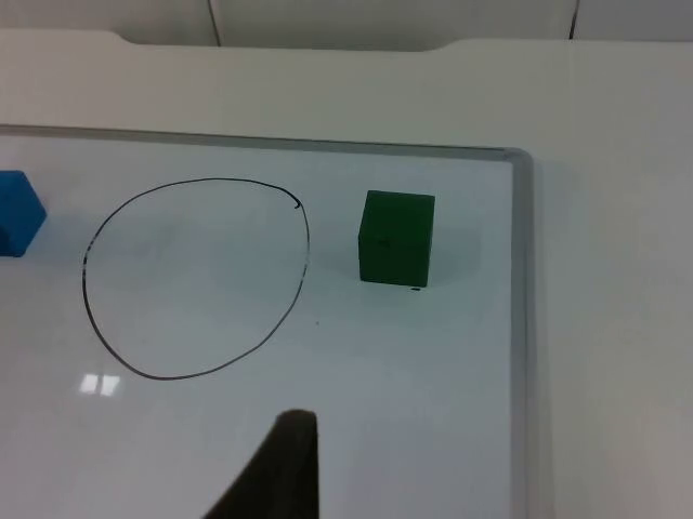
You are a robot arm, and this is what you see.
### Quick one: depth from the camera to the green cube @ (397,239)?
45.1 centimeters

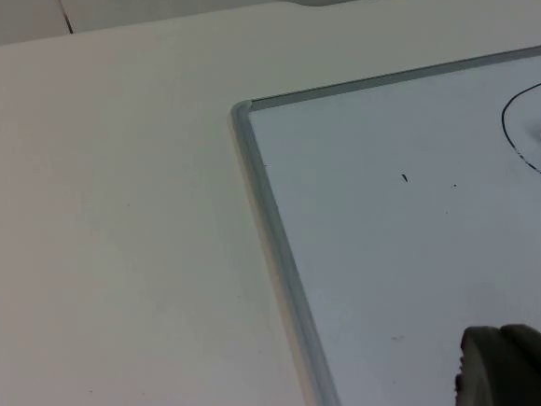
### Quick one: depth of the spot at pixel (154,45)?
69.0 centimeters

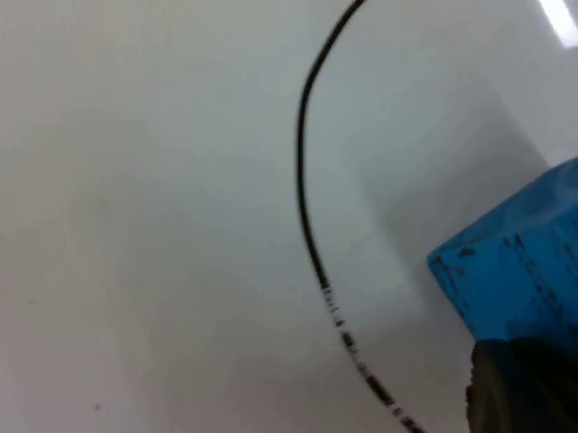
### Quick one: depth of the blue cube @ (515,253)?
11.1 centimeters

